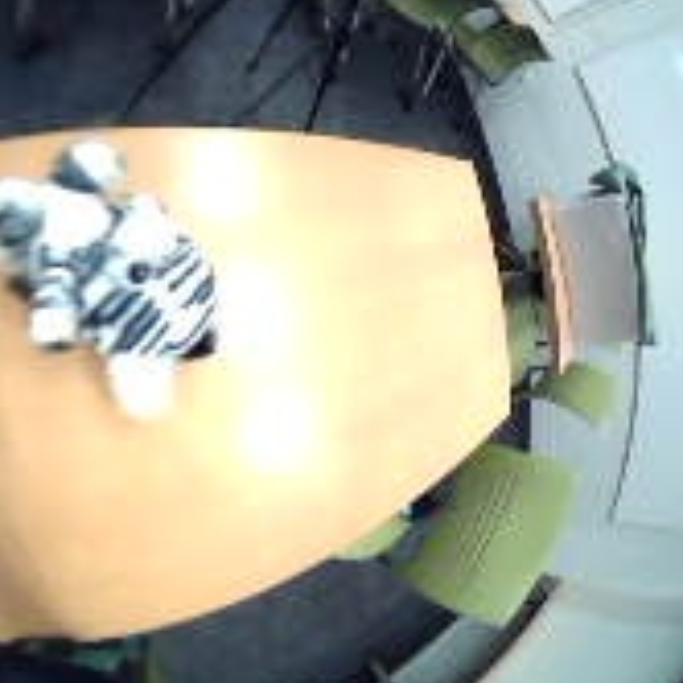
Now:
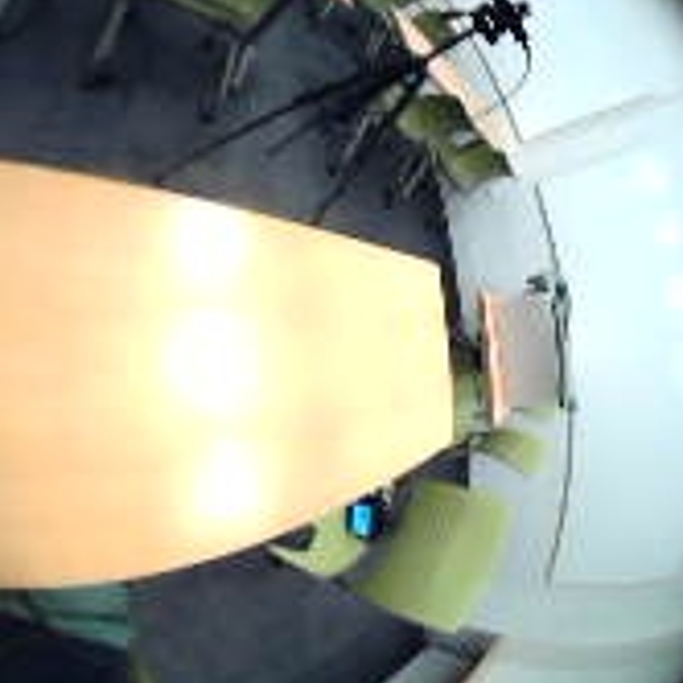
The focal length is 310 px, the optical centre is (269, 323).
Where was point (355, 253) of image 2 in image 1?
[318, 152]
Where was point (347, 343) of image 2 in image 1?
[316, 320]
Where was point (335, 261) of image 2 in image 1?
[272, 173]
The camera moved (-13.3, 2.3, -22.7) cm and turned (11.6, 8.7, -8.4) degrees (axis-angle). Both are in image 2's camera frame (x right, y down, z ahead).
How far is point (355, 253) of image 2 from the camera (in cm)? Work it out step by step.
Match in image 1: (318, 152)
Lens distortion: too large to triangulate
Depth ≈ 54.2 cm
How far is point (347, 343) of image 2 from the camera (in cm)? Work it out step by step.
Match in image 1: (316, 320)
Lens distortion: small
With the camera's turn undone = (316, 320) rotated by (-11.6, -8.7, 8.4) degrees = (264, 387)
Shift in x = 264 - 347 = -83 px
Pixels from centre = 264 - 269 = -5 px
Depth = (focal length * move right - pixels from centre * move ahead) / shift = (310 * (-13.3) - (-5) * (-22.7)) / (-83) = (-4123 - 113.5) / (-83) = -4236.5 / (-83) = 51.0 cm
